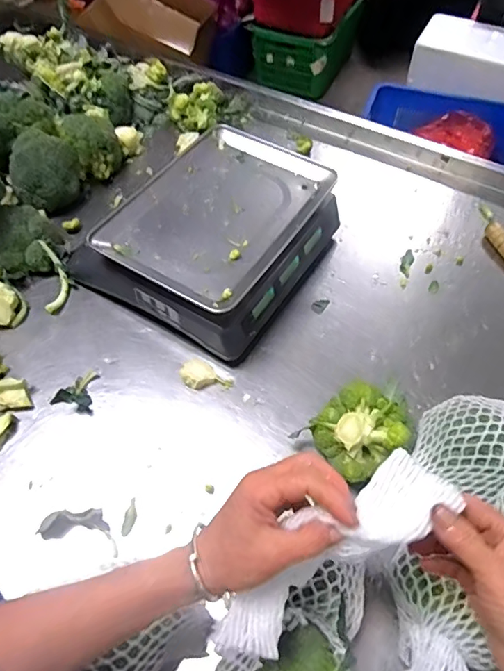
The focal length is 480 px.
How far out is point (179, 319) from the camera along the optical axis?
0.667 meters

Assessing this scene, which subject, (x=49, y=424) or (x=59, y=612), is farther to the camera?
(x=49, y=424)

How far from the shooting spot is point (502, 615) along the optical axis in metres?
0.285

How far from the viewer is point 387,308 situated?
2.421ft

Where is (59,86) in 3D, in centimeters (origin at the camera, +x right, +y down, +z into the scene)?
(-35.5, -46.0, 91.3)

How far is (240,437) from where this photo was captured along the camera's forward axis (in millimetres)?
624

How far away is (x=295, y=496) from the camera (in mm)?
319

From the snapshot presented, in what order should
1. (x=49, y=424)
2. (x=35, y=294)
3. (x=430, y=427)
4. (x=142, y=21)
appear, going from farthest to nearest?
(x=142, y=21) → (x=35, y=294) → (x=49, y=424) → (x=430, y=427)

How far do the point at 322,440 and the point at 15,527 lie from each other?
381mm

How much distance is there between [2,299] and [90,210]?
252 millimetres

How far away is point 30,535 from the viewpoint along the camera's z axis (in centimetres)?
56.5

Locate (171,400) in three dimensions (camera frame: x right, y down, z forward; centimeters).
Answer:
(-11.1, 9.0, 66.0)

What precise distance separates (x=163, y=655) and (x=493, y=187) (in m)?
0.887

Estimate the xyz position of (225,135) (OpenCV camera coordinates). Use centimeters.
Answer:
(-4.2, -32.6, 79.4)

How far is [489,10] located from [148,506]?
2.203 metres

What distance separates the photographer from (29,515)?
1.895ft

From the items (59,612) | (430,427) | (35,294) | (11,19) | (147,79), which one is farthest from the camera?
(11,19)

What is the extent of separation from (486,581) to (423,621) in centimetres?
17.2

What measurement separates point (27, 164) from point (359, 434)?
2.266 ft

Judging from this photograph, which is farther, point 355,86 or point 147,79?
point 355,86

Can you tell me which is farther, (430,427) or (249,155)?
(249,155)

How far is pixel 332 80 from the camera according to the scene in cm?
248.2

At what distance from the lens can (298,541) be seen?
317 mm
